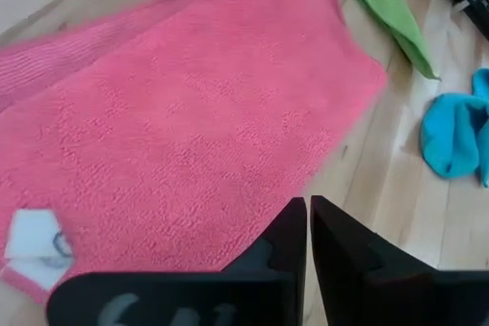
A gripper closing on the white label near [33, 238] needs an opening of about 3.1 cm.
